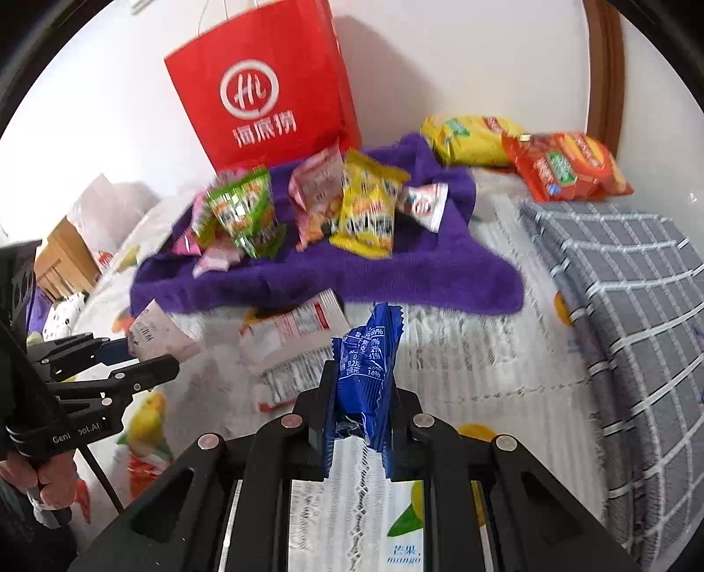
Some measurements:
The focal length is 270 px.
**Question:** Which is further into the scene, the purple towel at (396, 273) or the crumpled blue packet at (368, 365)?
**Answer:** The purple towel, it's more distant.

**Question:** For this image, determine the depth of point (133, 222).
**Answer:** It's about 465 millimeters away.

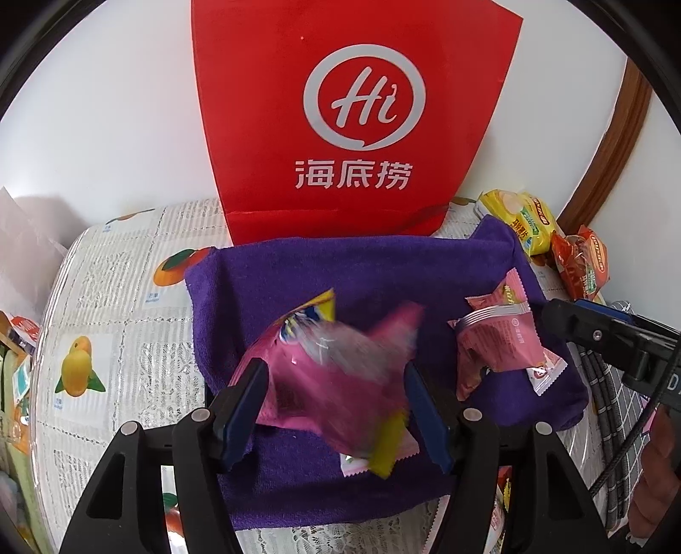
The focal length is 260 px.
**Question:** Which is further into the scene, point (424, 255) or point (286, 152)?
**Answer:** Point (424, 255), it's more distant.

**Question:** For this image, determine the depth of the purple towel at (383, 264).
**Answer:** It's about 241 millimeters away.

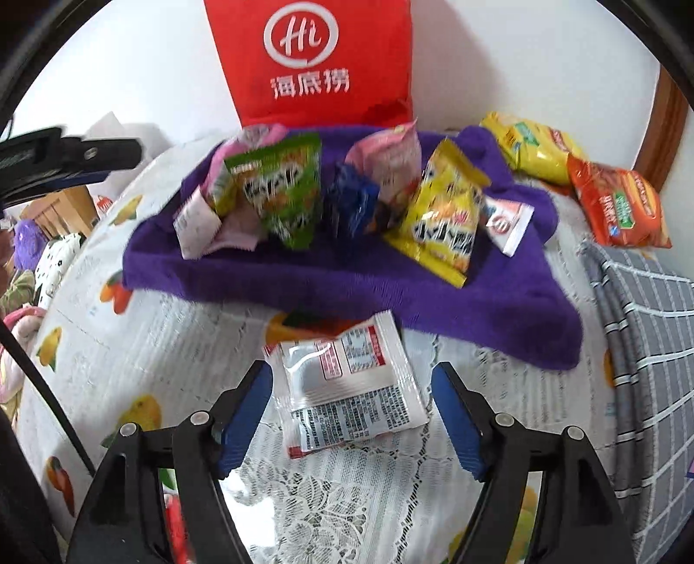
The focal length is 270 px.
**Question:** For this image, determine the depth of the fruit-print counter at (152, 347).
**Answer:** It's about 166 millimeters away.

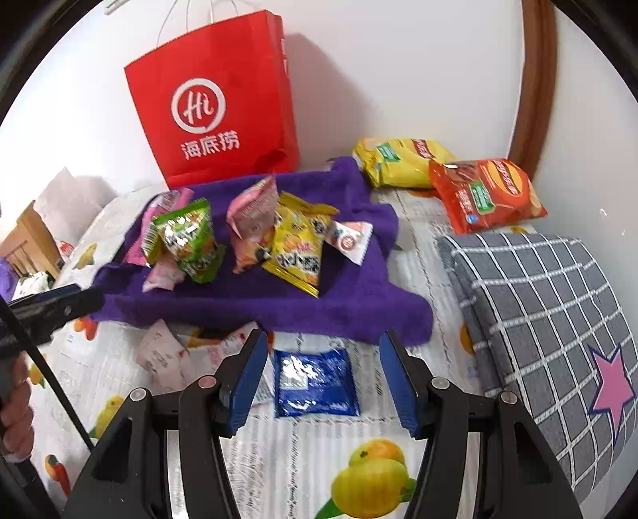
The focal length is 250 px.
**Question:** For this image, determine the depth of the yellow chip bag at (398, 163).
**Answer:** It's about 309 millimeters away.

